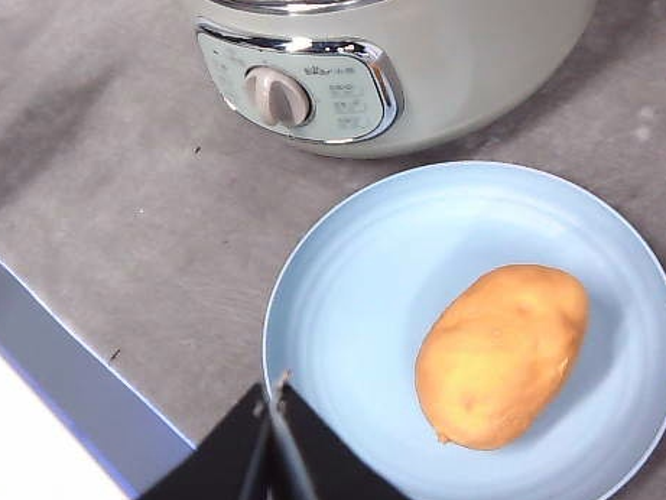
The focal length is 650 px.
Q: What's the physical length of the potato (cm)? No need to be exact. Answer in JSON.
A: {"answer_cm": 9}
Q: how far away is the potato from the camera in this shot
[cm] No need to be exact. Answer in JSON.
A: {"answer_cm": 28}
